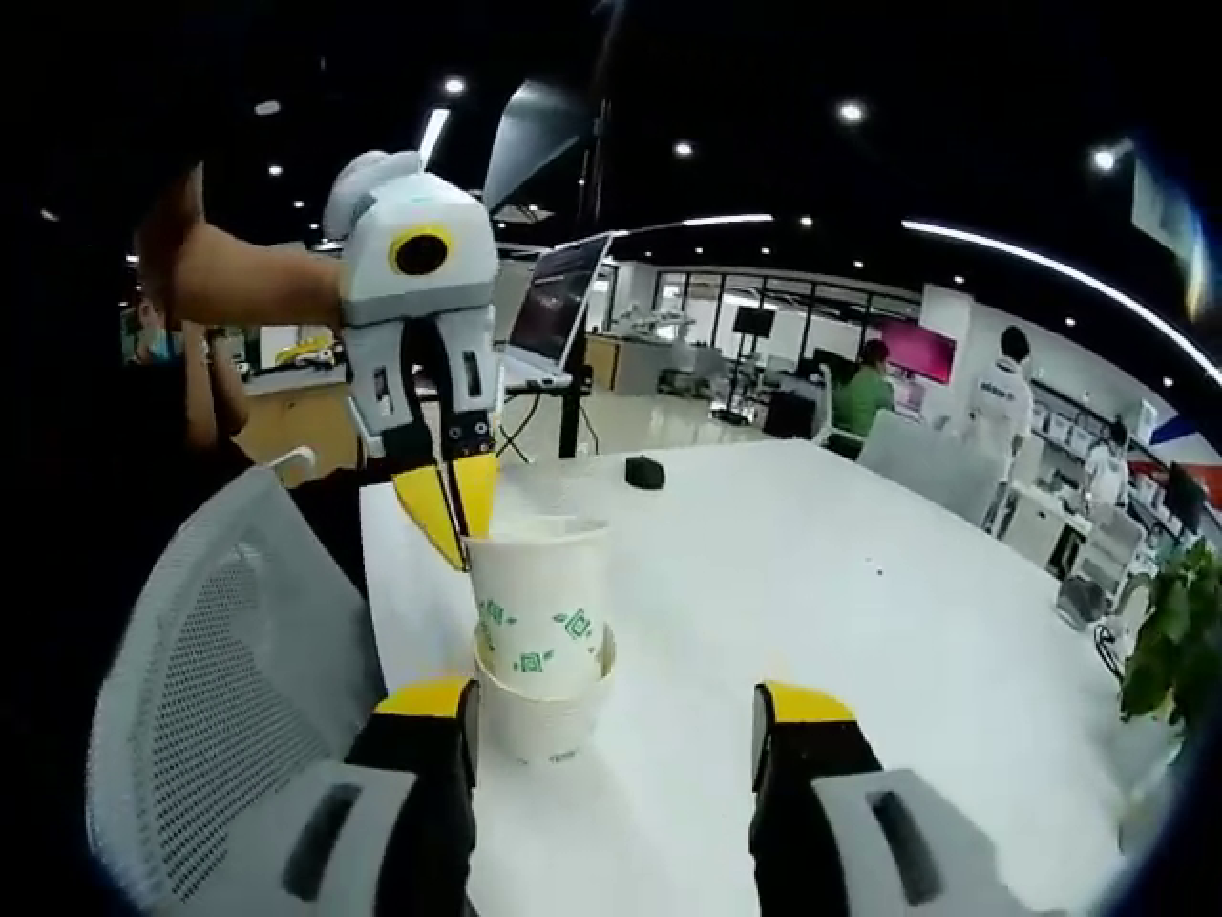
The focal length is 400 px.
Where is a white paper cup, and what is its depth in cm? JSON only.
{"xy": [541, 572], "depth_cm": 15.6}
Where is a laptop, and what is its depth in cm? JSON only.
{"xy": [548, 319], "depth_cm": 65.3}
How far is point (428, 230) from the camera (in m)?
0.126
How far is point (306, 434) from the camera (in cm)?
143.5
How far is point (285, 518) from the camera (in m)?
0.243
